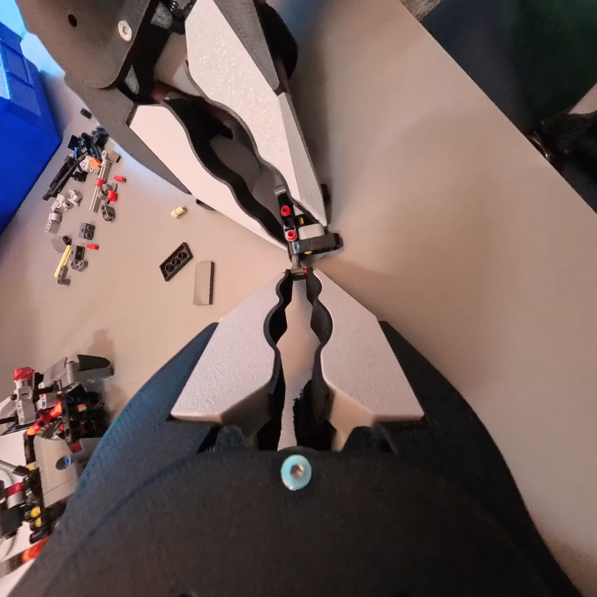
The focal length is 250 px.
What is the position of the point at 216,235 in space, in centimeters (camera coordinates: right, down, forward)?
(-6.2, -4.8, 19.0)

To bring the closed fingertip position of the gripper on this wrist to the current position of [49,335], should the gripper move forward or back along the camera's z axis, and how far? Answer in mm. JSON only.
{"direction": "forward", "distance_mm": 125}

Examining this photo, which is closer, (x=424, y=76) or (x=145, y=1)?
(x=145, y=1)

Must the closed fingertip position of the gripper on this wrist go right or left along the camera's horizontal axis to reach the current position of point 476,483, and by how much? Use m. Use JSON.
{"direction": "right", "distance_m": 0.036}

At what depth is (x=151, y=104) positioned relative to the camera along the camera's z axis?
0.12 m

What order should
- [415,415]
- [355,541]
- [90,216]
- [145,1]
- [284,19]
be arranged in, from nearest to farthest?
1. [355,541]
2. [415,415]
3. [145,1]
4. [284,19]
5. [90,216]

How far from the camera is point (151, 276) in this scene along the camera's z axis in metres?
0.22

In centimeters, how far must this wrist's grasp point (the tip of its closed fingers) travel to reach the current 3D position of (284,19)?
19.4

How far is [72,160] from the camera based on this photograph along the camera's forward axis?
28.8cm

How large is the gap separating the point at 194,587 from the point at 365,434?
0.129 ft

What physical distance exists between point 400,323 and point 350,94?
0.473ft

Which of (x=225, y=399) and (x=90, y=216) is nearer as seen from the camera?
(x=225, y=399)

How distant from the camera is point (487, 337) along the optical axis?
0.374 ft

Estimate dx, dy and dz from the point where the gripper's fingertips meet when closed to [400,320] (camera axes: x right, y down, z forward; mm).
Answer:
(53, 27, -22)

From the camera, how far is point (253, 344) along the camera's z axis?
0.09 metres

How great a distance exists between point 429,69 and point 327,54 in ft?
0.23

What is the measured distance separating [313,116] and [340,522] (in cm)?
20.1

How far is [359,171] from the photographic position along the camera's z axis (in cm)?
14.8

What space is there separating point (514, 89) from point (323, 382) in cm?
17.4

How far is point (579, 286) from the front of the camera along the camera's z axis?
0.338ft

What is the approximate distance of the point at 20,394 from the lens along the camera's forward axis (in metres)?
0.18

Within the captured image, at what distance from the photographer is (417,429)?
2.37 inches

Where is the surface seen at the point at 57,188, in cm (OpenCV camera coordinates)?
(-28.7, -13.1, 29.9)

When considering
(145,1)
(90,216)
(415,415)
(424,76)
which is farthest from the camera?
(90,216)

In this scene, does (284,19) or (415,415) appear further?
(284,19)

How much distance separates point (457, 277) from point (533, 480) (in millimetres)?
89

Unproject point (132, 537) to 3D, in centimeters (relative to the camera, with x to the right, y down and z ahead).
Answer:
(-2.7, 3.9, 4.1)
